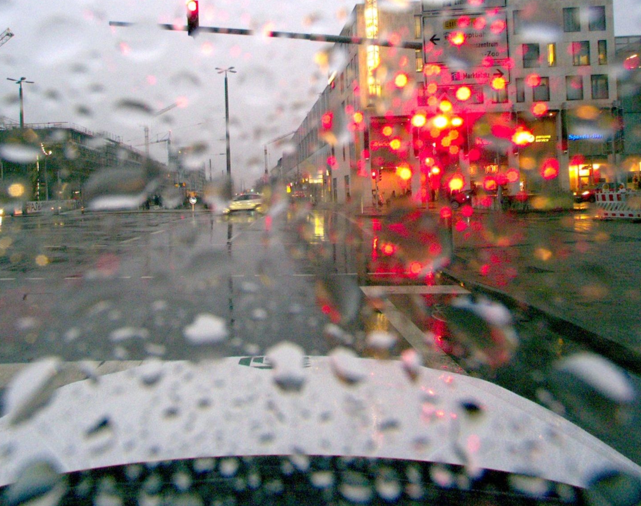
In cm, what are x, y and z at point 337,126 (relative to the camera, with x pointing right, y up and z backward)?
(198, 1610, -5491)

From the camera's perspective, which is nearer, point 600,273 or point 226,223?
point 600,273

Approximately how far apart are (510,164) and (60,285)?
156ft

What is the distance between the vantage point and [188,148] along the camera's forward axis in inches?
1466

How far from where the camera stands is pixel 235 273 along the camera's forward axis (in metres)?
8.06

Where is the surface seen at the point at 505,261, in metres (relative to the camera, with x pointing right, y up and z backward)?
(3.62, -0.12, -9.27)

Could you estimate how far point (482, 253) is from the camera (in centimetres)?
1063

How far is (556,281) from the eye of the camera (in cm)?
718

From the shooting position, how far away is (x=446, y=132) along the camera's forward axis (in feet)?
160

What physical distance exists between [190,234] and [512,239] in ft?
102

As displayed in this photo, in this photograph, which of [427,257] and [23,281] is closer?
[23,281]

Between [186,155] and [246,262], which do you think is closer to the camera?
[246,262]

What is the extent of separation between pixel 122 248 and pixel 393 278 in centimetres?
788

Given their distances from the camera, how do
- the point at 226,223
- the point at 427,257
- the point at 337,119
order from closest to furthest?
the point at 427,257
the point at 226,223
the point at 337,119

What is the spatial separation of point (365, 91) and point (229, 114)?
35.9 m

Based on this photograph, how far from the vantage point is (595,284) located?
6.95m

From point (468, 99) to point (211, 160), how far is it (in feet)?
89.2

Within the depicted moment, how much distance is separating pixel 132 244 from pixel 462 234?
33.8ft

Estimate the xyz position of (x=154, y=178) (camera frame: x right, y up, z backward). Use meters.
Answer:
(-14.87, 6.43, -36.68)

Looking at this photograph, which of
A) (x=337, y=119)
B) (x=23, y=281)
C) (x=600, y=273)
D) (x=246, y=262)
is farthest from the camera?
(x=337, y=119)

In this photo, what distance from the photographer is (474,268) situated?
8.64m

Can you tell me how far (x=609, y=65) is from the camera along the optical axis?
9865mm

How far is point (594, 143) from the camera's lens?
1979 inches
